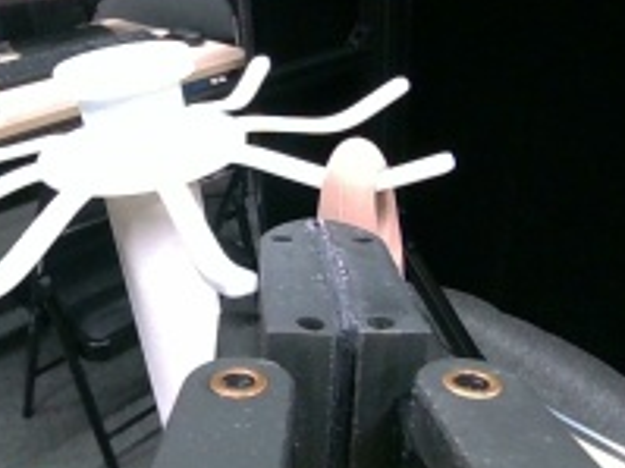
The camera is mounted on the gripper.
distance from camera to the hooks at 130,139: 121 millimeters
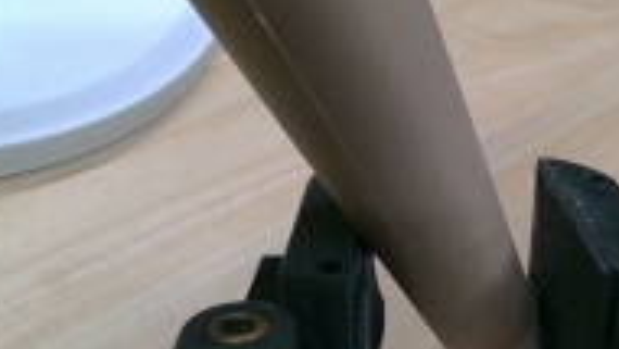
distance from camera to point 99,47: 218 millimeters
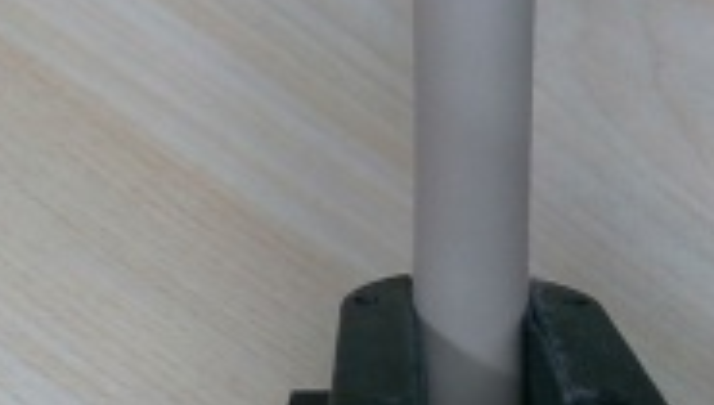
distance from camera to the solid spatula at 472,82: 87 millimeters
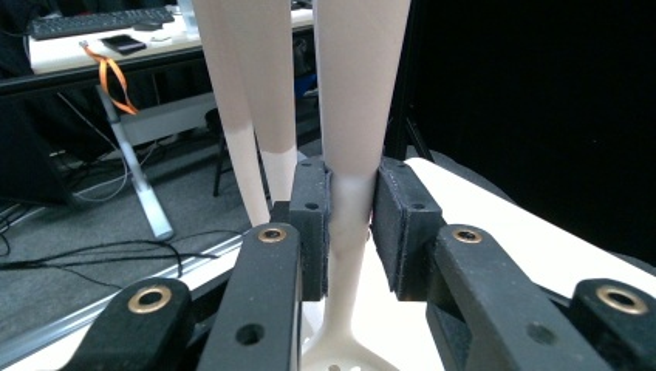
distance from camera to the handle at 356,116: 86 millimeters
